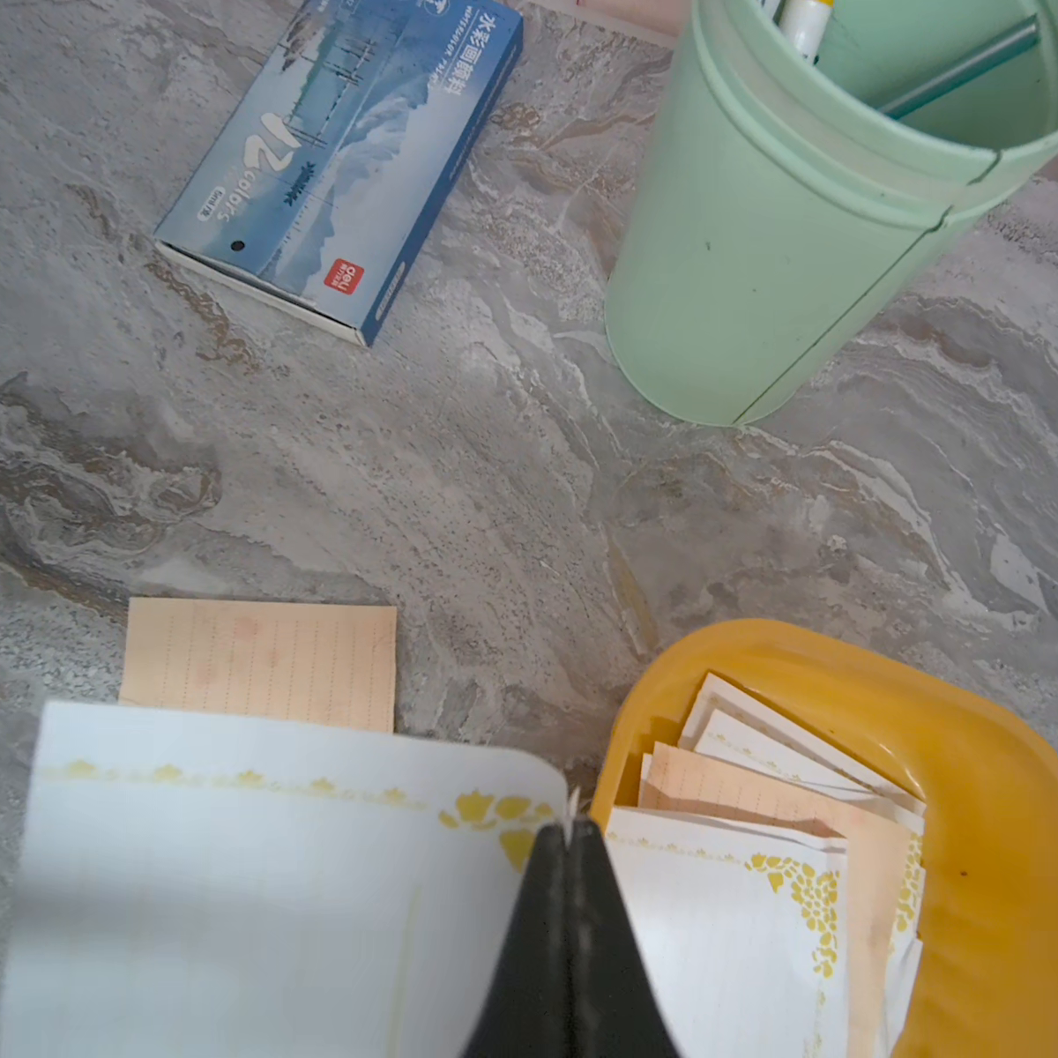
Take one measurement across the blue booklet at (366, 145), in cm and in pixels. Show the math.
Physical size ~ 10.5 cm
Edges: (250, 86), (450, 189)
Size in pixels = sqrt((450 - 250)**2 + (189 - 86)**2) = 225 px
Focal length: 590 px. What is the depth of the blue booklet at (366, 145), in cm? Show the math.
Depth = focal length * physical size / size in pixels = 590 * 10.5 / 225 = 27.5 cm
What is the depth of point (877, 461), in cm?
28.8
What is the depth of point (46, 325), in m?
0.265
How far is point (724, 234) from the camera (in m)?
0.183
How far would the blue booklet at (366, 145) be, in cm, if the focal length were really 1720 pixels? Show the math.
Depth = focal length * physical size / size in pixels = 1720 * 10.5 / 225 = 80.3 cm
